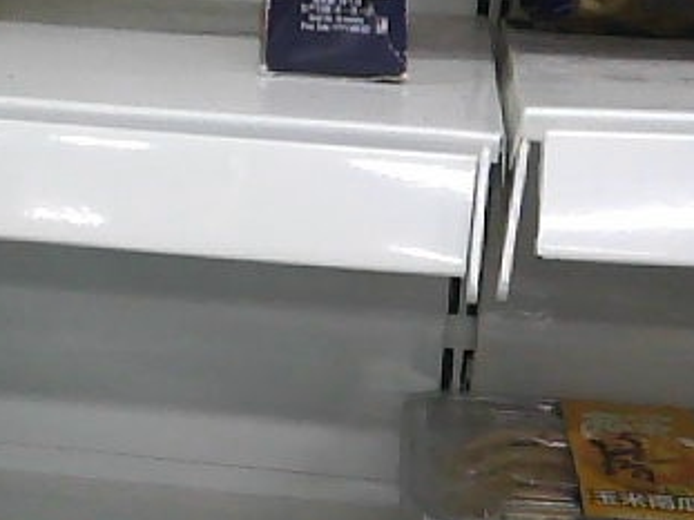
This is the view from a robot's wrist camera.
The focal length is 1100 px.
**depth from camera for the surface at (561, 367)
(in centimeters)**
63.1 centimeters.

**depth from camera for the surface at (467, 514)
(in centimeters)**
50.5 centimeters.

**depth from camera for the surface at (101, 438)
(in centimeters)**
68.1 centimeters.

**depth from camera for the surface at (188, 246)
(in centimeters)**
26.5 centimeters.

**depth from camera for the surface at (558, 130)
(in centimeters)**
24.9 centimeters.

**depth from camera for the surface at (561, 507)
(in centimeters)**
50.6 centimeters.

